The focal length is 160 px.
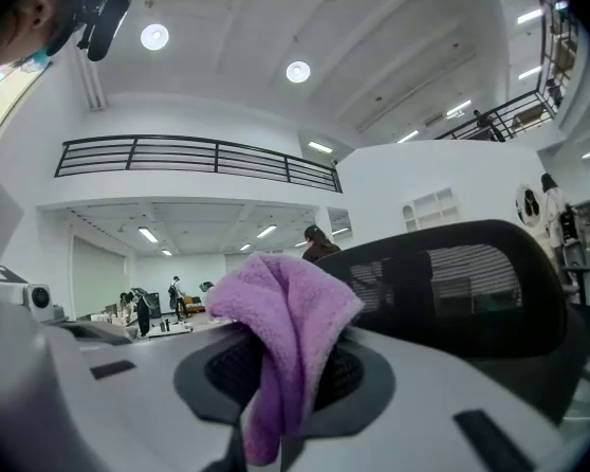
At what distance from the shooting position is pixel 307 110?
13.402 ft

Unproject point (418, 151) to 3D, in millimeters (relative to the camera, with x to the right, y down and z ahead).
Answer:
(2199, -1517, 2281)

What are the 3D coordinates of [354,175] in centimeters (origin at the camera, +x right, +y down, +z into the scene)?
(139.7, -142.9, 350.9)

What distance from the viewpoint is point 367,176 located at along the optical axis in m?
3.225

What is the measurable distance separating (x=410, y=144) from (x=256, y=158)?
9.822ft

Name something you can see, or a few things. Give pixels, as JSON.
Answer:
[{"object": "lilac fleecy cloth", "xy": [289, 309]}, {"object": "black mesh-backed office chair", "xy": [467, 279]}]

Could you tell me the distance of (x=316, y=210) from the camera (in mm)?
3414

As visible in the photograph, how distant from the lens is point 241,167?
9.047 feet

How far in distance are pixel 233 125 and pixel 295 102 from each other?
2237mm

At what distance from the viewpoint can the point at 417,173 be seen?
2.336 metres

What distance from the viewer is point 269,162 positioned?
3.175 metres

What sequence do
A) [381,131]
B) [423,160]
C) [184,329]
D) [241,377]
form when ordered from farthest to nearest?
[381,131]
[423,160]
[184,329]
[241,377]

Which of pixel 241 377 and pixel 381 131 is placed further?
pixel 381 131

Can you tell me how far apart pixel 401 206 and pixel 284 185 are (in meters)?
2.196

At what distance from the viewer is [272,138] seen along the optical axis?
3432mm

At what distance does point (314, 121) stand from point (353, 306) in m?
5.368

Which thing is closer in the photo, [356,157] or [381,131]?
[356,157]

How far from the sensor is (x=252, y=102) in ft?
10.189
